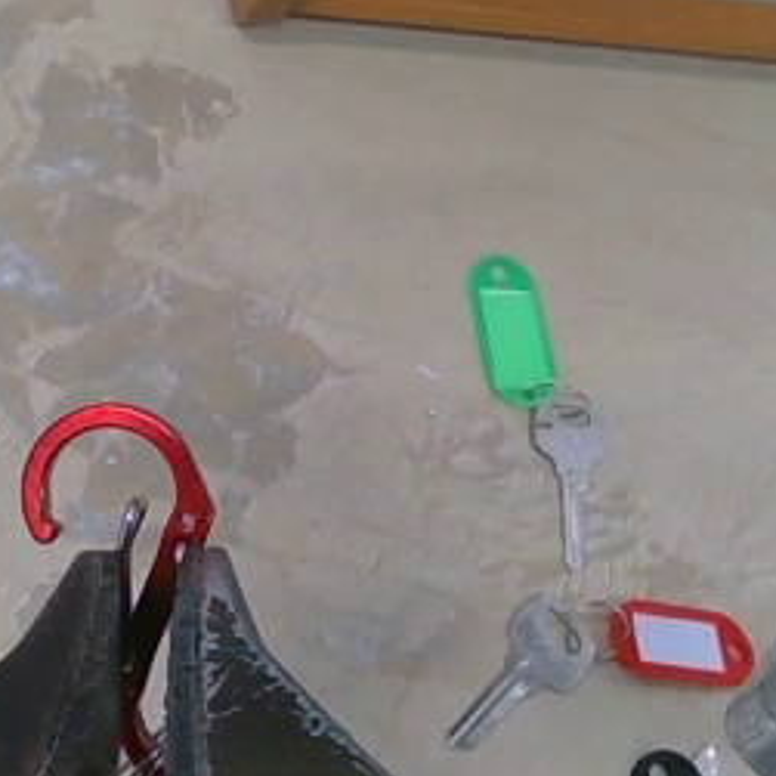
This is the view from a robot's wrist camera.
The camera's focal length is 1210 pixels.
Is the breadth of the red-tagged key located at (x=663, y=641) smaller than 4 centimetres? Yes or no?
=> Yes
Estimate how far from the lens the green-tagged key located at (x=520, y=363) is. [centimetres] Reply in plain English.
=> Somewhere near 35.7 centimetres.
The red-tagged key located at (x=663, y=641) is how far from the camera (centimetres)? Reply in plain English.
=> The depth is 33.8 centimetres.
